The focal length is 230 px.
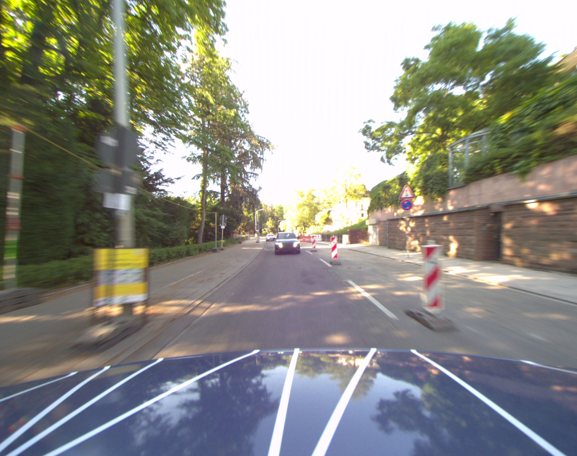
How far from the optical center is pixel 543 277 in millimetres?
6685

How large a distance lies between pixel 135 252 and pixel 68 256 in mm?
2291

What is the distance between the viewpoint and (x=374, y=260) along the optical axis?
40.8ft

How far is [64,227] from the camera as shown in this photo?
6802 millimetres

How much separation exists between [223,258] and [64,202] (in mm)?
8228

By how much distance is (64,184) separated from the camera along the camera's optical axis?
6716 millimetres

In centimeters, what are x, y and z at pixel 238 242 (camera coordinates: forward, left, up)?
(3023, 653, -190)

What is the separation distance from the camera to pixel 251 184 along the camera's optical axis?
1296 inches

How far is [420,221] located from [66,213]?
51.9 feet

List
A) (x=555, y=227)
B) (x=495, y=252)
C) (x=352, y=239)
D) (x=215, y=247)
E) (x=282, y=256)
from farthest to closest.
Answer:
1. (x=352, y=239)
2. (x=215, y=247)
3. (x=282, y=256)
4. (x=495, y=252)
5. (x=555, y=227)

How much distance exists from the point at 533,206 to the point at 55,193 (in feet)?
46.5

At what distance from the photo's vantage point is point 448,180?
1207cm

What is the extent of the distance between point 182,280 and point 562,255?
11.8 meters

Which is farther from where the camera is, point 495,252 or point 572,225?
point 495,252

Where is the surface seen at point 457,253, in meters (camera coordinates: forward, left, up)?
(10.42, -8.09, -1.23)

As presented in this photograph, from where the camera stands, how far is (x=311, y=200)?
62568 mm

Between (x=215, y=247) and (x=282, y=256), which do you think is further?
(x=215, y=247)

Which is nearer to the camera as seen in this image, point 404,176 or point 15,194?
point 15,194

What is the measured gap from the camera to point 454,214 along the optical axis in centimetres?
1059

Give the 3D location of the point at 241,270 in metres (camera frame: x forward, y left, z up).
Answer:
(10.12, 2.05, -1.89)

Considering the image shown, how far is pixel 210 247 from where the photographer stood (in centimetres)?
1745

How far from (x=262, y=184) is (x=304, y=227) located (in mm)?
33724

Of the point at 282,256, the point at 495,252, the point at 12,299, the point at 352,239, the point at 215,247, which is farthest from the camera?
the point at 352,239
